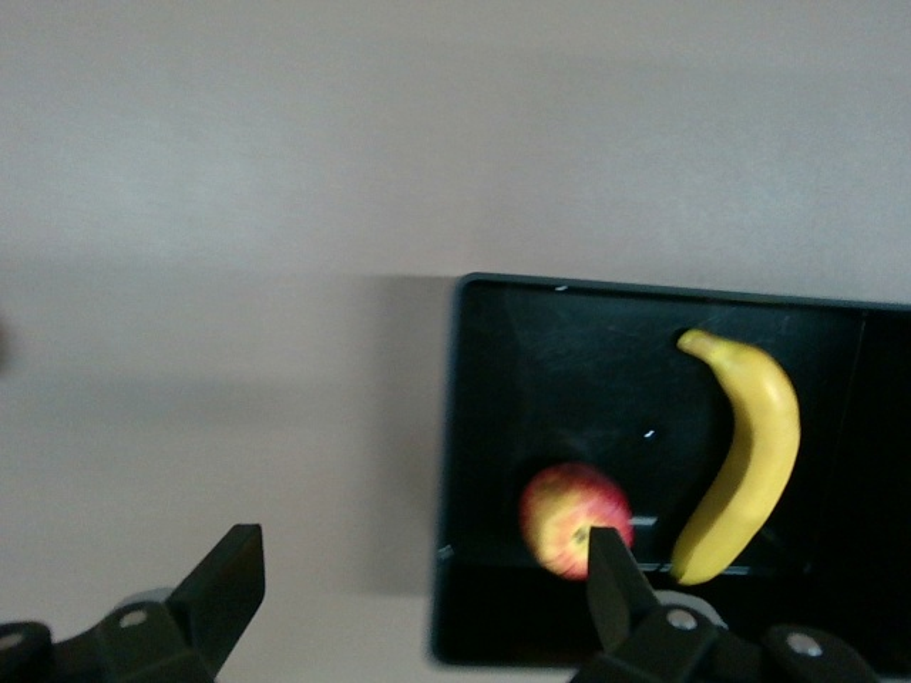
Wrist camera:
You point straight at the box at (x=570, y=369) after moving 8.9 centimeters to the right and 2.6 centimeters up.
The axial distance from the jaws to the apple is 18.6 centimeters.
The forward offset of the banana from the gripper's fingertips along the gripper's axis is 22.0 centimeters.
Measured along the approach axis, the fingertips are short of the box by 23.8 centimeters.
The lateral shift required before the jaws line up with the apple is 7.6 centimeters to the right.
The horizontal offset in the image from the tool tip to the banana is 21.1 centimeters to the right.
